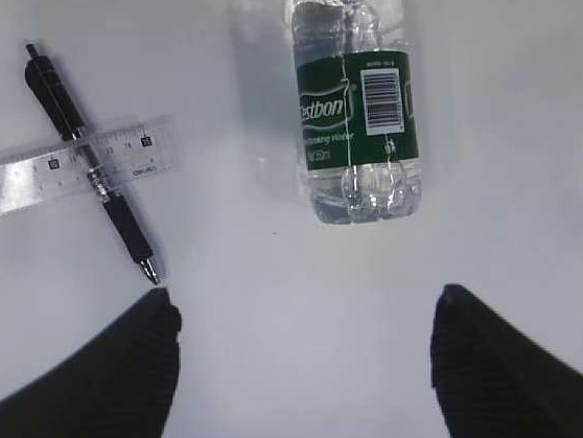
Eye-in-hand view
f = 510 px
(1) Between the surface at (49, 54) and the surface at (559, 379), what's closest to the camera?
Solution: The surface at (559, 379) is nearer the lens.
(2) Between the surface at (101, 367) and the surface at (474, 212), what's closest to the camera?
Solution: The surface at (101, 367) is nearer the lens.
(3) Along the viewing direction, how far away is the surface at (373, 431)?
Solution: 32.3 centimeters, roughly.
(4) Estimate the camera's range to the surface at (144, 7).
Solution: That's 28.6 centimeters.
